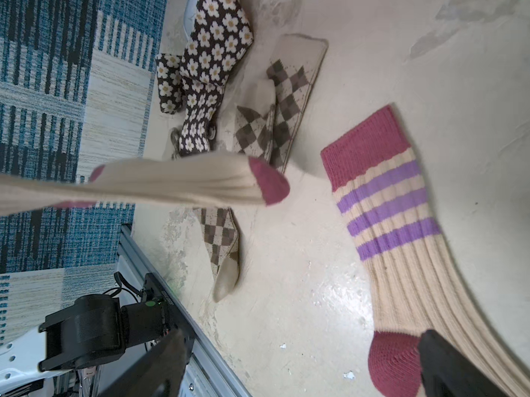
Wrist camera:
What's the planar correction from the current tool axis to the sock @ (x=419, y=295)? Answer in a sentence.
It's 8.8 cm to the right and 5.3 cm down in the gripper's frame.

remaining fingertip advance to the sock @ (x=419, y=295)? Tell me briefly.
I'd say 8.0 cm.

